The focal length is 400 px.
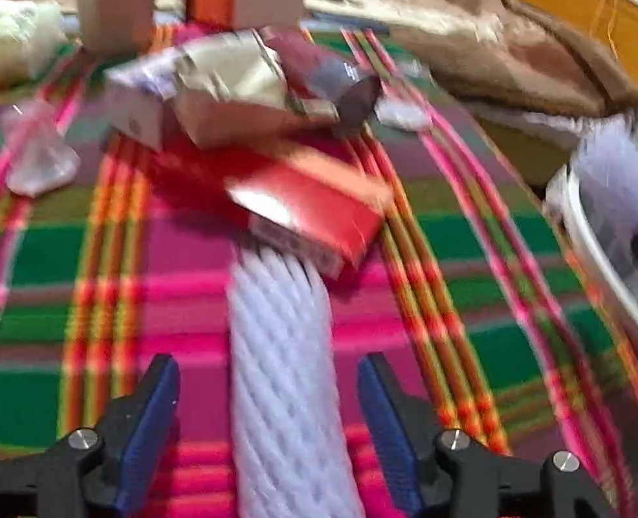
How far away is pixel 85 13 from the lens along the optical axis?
25.0 centimetres

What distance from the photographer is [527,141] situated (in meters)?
0.723

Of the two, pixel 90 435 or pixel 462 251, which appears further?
pixel 462 251

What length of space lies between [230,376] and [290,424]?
31mm

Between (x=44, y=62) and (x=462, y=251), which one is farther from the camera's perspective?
(x=44, y=62)

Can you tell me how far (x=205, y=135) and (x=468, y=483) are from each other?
0.567 ft

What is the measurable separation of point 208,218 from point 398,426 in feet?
0.431

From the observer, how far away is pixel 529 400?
154 mm

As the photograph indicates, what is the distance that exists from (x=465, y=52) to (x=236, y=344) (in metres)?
0.728

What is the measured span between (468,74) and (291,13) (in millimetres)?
387

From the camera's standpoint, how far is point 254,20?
0.336 metres

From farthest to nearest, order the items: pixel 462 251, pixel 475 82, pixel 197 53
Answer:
1. pixel 475 82
2. pixel 462 251
3. pixel 197 53

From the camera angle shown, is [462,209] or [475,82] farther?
[475,82]

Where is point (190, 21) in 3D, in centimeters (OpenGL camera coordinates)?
(-11.0, 21.7, -30.1)

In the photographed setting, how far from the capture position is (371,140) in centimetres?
25.4

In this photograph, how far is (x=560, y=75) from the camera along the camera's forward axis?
0.809 m

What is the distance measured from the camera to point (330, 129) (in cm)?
23.3

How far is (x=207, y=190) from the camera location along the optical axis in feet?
0.572

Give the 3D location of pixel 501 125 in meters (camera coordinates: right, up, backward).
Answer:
(0.357, 0.253, -0.679)

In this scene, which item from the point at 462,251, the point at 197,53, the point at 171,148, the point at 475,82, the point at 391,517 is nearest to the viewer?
the point at 391,517

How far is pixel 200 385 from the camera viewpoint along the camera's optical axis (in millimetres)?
130

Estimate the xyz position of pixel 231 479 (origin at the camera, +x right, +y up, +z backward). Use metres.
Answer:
(-0.026, -0.071, -0.112)

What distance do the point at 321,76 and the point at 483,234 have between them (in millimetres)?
131
